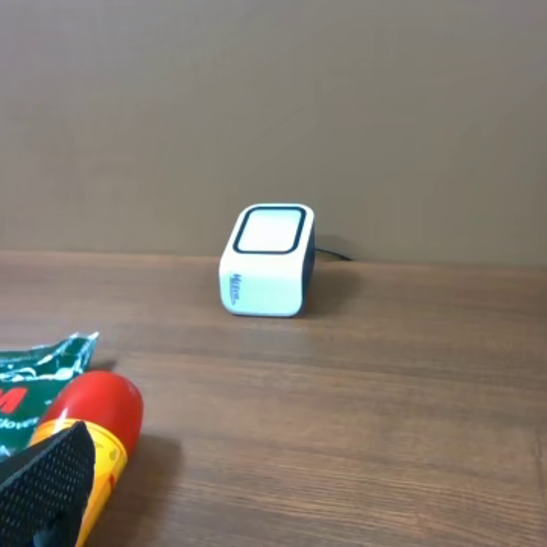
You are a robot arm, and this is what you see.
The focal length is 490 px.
lateral offset of the bottle at x=101, y=400 from the gripper fingers? Don't use digits. Fifteen centimetres to the left
Euclidean distance, fingertips → the white barcode scanner at x=269, y=251? Don't use digits. Forty-four centimetres
Along the gripper's axis, how far is the bottle at x=101, y=400 ahead of the jaws? Don't use digits. Eighteen centimetres
